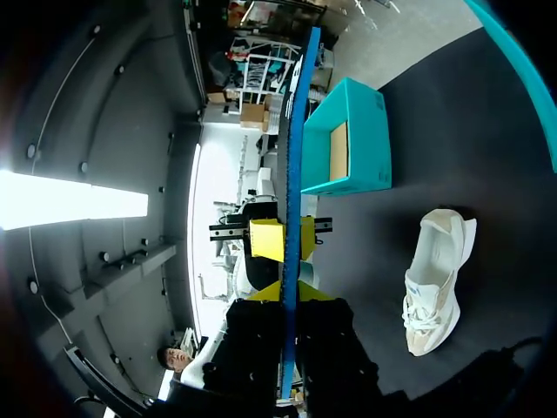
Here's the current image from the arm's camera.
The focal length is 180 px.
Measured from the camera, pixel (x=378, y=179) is 0.402 metres away.
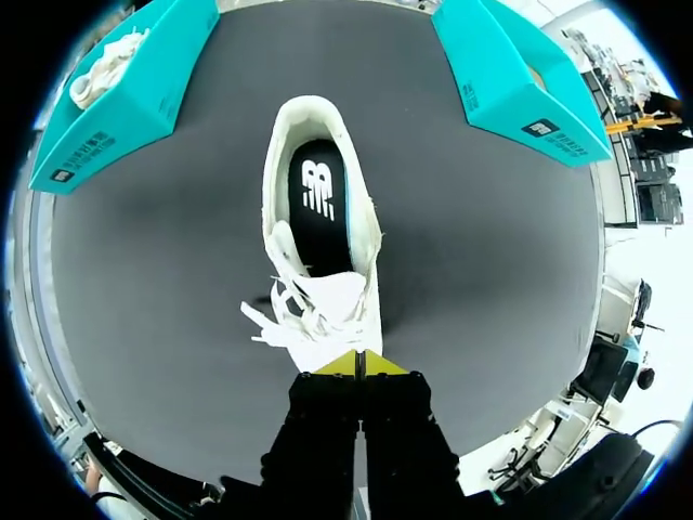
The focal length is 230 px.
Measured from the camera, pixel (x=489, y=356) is 0.315 metres away.
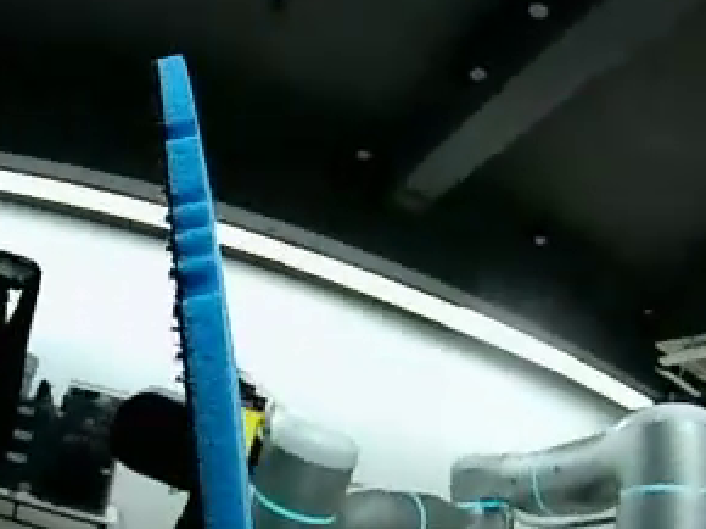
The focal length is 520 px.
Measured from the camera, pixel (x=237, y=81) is 2.965 metres away.
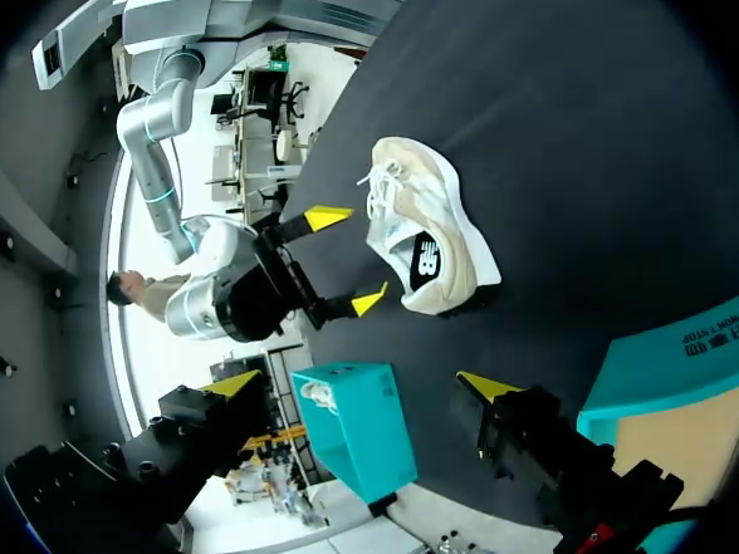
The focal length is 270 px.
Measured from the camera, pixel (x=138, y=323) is 2.272 metres away.
